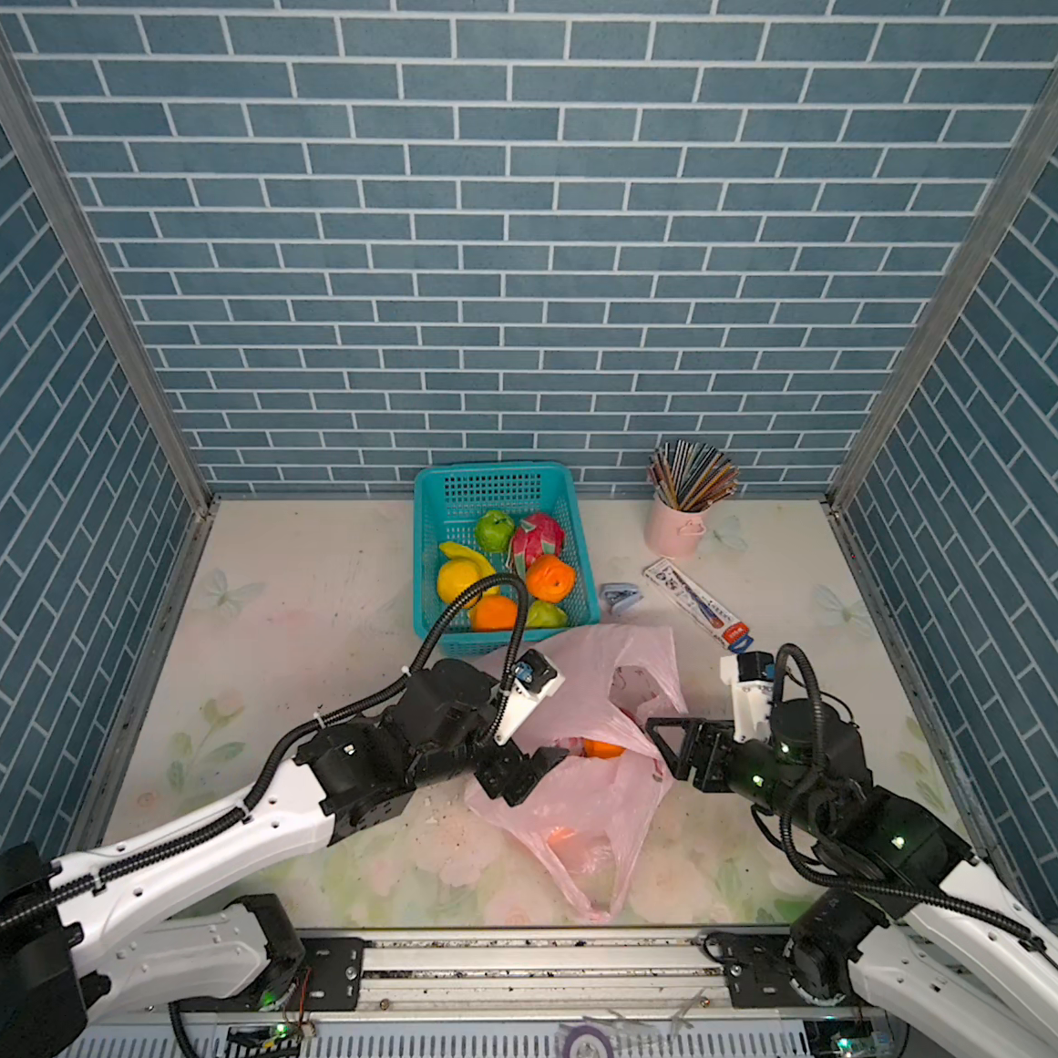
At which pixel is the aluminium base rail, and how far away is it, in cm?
(467, 982), 75.9 cm
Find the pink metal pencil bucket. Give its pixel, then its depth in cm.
(672, 533), 110.1 cm
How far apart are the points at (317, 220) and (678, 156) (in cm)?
46.8
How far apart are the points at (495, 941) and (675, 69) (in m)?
1.021
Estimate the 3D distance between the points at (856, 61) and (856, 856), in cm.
83.6
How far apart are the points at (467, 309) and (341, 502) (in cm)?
44.8
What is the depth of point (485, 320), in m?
0.992
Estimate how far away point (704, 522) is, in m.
1.082
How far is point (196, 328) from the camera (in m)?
1.011
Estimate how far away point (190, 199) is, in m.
0.865
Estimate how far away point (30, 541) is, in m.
0.804
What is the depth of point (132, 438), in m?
1.055
